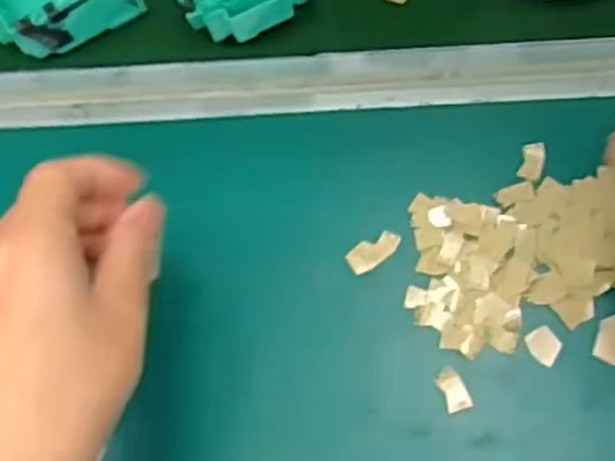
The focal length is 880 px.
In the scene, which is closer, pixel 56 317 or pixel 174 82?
pixel 56 317

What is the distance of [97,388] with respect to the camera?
0.338m

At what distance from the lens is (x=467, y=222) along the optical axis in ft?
1.430

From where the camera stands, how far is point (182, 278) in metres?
0.473

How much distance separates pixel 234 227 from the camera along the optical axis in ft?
1.546

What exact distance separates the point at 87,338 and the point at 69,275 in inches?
0.96

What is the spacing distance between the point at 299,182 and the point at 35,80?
6.60 inches

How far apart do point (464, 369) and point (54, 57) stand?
29.8 cm

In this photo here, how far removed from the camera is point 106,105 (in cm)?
49.8

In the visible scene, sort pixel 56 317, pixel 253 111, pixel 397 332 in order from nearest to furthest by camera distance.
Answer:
pixel 56 317 → pixel 397 332 → pixel 253 111

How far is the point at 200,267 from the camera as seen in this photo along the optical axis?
47.2cm

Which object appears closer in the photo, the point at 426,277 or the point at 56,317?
the point at 56,317

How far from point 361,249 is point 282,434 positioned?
0.324 ft

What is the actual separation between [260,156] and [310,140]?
29 mm

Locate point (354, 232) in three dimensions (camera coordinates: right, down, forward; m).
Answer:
(0.024, 0.001, 0.449)

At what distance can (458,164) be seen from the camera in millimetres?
448

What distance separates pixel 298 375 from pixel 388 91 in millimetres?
156

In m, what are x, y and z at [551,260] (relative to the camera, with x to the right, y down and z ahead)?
(0.119, 0.015, 0.421)

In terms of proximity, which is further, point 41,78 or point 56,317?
point 41,78

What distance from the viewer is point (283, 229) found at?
46.1cm

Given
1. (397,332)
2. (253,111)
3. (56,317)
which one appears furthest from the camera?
(253,111)

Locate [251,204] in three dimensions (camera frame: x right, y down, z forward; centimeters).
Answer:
(-2.9, -1.4, 47.1)

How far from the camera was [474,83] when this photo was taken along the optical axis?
462mm
